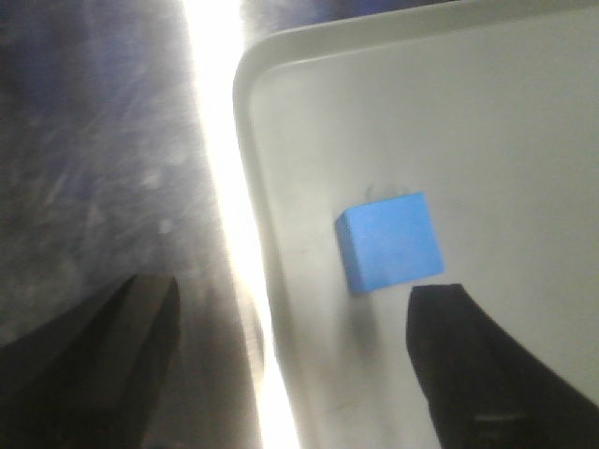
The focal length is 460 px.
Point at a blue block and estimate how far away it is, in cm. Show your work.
Location: (387, 240)
Endpoints: (342, 254), (433, 230)
Size in the image = √((433 − 342)² + (254 − 230)²) = 94 px
Physical size ≈ 4.1 cm
Depth = focal length × physical size ÷ size in the image = 460 × 4.1 ÷ 94 = 20.1 cm
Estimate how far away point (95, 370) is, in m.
0.08
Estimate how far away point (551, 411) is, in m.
0.07
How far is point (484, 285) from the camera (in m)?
0.23
